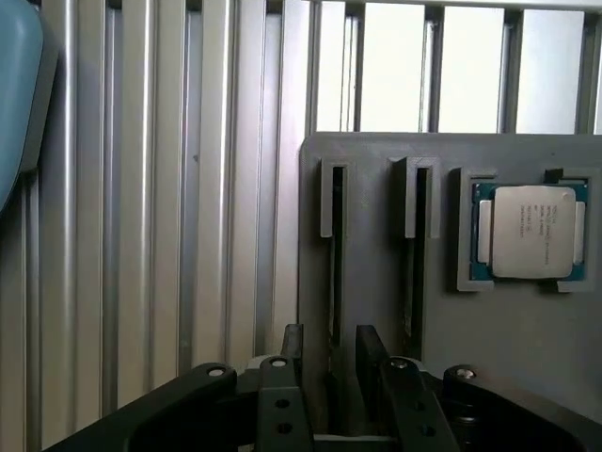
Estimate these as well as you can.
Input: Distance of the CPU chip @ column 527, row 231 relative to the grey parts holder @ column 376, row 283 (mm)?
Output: 72
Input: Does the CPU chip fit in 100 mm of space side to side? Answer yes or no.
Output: yes
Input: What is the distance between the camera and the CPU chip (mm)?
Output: 167
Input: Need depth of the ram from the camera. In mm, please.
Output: 178
